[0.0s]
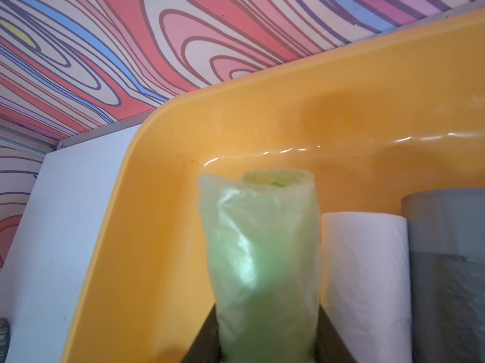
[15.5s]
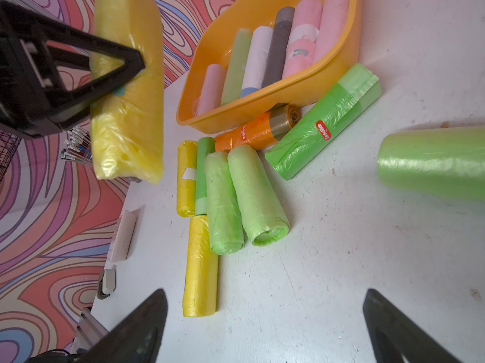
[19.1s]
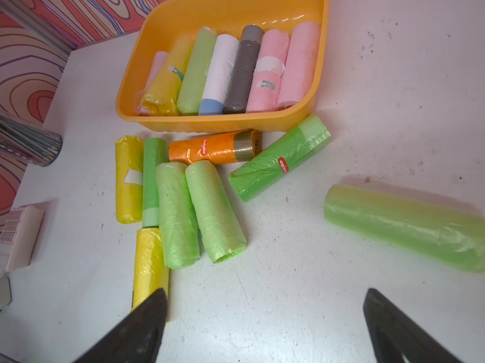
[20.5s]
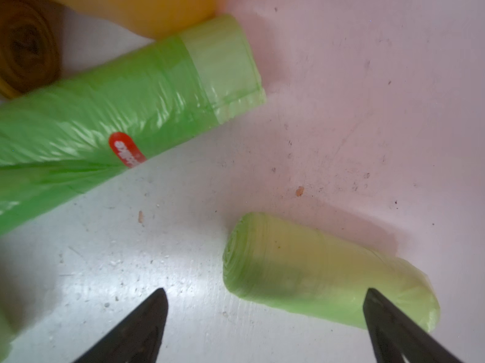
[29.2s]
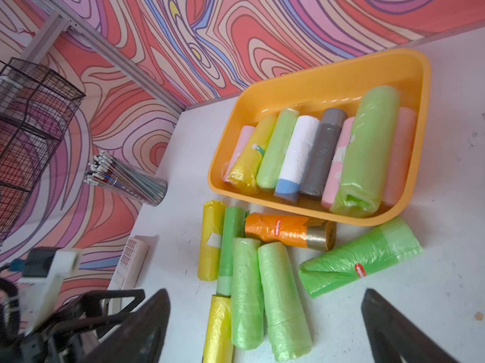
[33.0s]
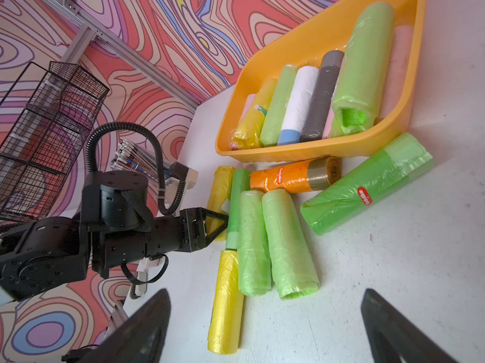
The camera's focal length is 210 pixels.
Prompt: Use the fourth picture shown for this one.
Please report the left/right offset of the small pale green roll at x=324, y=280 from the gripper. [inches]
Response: right 1.4

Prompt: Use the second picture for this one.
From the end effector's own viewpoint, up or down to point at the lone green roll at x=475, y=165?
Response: up

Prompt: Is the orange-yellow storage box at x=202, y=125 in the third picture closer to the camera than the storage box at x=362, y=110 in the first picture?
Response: No.

